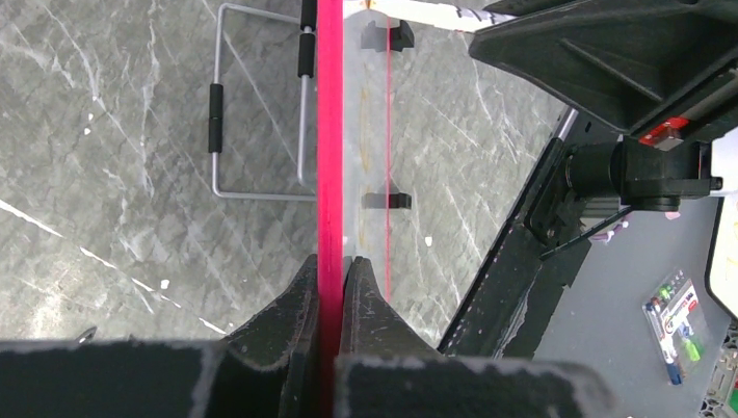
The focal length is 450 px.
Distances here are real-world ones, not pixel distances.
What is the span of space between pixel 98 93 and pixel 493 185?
14.86 inches

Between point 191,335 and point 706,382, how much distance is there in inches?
30.85

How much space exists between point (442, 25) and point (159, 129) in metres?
0.23

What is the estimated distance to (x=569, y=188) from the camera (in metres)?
0.53

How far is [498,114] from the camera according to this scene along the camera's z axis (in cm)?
49.5

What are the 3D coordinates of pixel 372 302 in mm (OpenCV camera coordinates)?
(1, 21, 100)

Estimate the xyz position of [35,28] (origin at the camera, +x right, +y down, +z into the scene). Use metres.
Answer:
(-0.223, -0.121, 0.293)

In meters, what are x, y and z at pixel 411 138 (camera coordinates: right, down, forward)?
(0.041, -0.068, 0.440)

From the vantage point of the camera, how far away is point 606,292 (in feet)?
1.91

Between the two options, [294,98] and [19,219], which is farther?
[294,98]

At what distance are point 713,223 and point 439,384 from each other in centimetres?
85.7

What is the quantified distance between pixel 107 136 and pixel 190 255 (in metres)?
0.10

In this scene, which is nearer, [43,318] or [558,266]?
[43,318]

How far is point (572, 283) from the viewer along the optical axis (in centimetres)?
54.9

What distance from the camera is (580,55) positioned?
0.620ft

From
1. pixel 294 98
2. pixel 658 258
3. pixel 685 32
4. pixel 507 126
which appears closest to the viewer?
pixel 685 32

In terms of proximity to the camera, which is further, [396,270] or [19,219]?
[396,270]

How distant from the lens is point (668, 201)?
43.1cm

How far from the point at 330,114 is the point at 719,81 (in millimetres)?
153

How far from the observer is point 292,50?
38.1 centimetres

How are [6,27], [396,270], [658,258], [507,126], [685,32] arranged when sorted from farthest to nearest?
[658,258] → [507,126] → [396,270] → [6,27] → [685,32]

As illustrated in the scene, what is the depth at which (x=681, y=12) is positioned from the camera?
0.507 feet

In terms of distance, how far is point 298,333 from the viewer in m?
0.08
